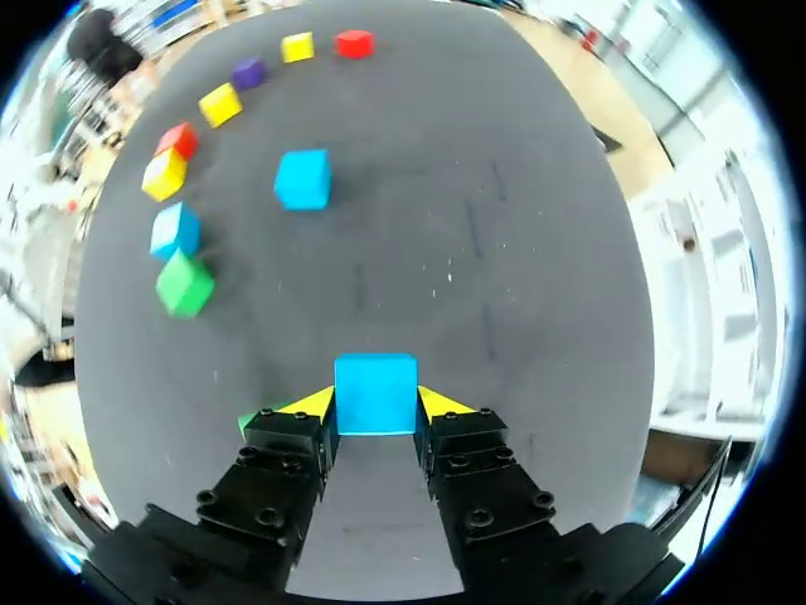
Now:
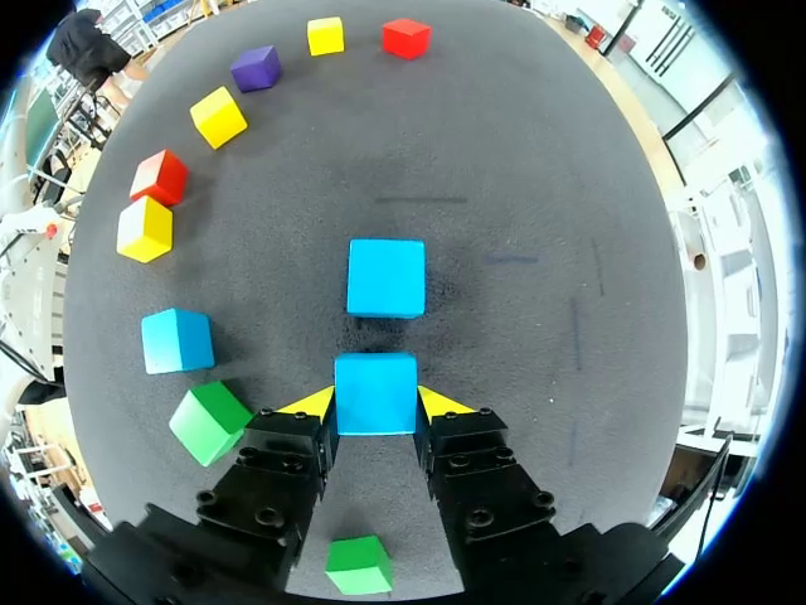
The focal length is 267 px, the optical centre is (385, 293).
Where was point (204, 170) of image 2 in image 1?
[208, 143]
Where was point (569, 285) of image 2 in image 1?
[469, 193]
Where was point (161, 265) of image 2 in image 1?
[175, 199]
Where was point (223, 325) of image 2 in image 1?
[211, 227]
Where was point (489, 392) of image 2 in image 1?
[390, 264]
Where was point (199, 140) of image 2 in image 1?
[204, 122]
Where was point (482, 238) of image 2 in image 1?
[388, 162]
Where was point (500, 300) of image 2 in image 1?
[400, 200]
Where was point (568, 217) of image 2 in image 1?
[471, 149]
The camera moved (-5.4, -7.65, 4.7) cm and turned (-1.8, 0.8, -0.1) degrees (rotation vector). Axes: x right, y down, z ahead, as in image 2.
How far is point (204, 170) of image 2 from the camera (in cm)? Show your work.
Same point in image 1: (208, 143)
Lens distortion: too large to triangulate
Depth ≈ 14.1 cm
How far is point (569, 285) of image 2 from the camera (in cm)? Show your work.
Same point in image 1: (469, 193)
Lens distortion: too large to triangulate
Depth ≈ 13.7 cm
